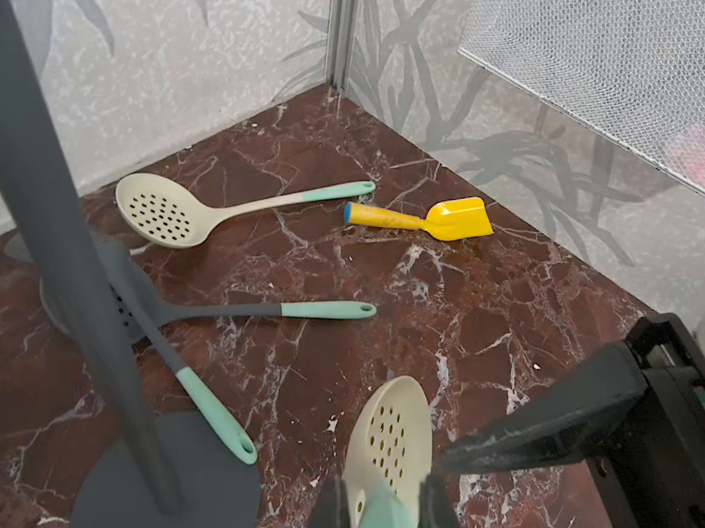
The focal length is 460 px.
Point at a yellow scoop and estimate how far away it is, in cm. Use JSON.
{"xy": [459, 219], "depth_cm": 62.6}
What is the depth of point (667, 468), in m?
0.160
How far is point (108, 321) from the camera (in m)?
0.190
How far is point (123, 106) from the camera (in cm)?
56.6
